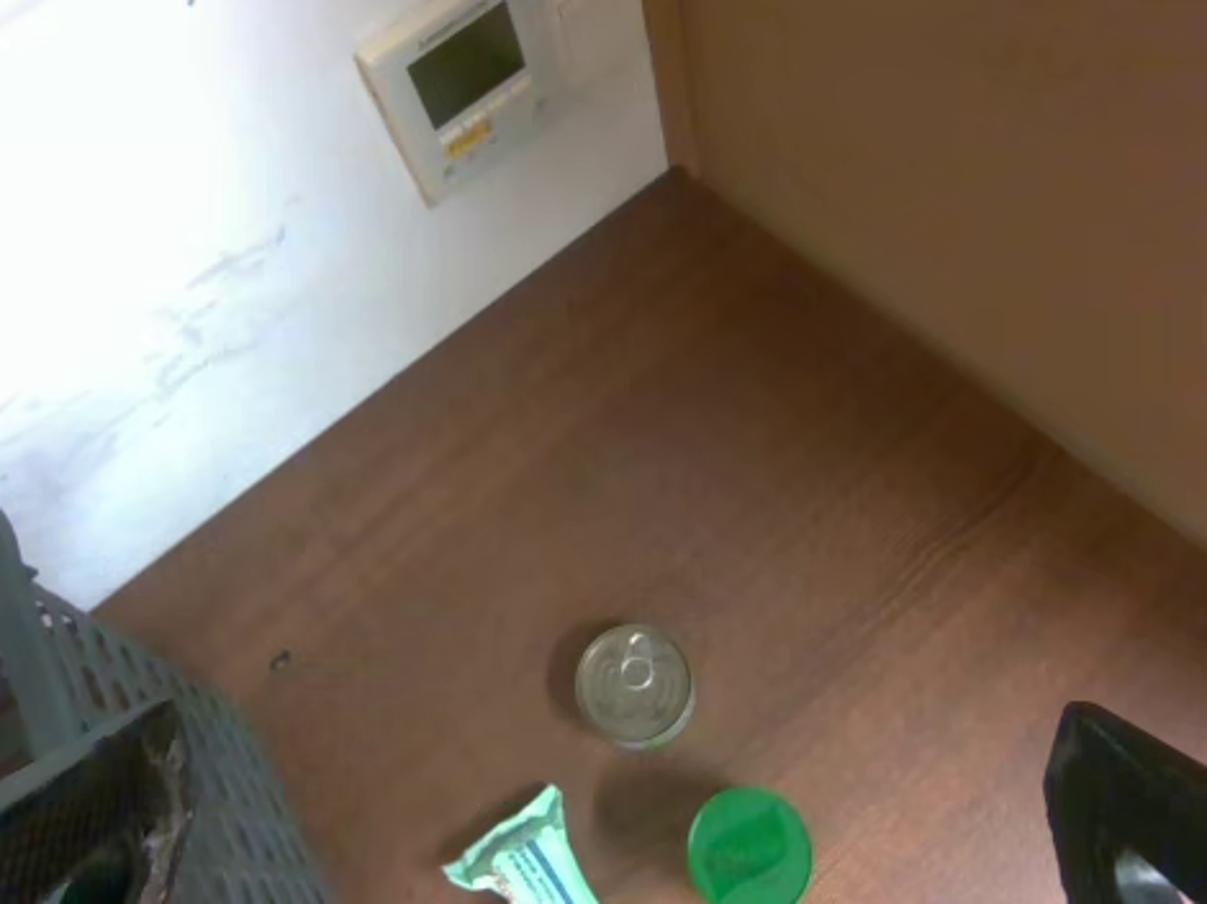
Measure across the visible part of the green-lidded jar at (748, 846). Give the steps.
True span: about 6.4 cm
Edges: (689, 846), (812, 846)
Span in pixels = 812 - 689 = 123 px
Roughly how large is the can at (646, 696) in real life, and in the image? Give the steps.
True span: about 7.9 cm
Edges: (592, 642), (681, 731)
Span in pixels = sqrt((681 - 592)^2 + (731 - 642)^2) = 126 px
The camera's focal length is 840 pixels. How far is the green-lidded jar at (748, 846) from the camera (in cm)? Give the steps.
Depth = focal length * true span / span in pixels = 840 * 6.4 / 123 = 43.7 cm
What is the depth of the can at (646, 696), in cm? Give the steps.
Depth = focal length * true span / span in pixels = 840 * 7.9 / 126 = 52.7 cm
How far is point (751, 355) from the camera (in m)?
0.67
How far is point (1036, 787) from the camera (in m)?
0.50
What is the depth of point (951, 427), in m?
0.62
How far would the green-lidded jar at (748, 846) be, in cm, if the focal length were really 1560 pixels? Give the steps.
Depth = focal length * true span / span in pixels = 1560 * 6.4 / 123 = 81.2 cm
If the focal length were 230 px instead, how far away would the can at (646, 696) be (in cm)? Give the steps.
Depth = focal length * true span / span in pixels = 230 * 7.9 / 126 = 14.4 cm
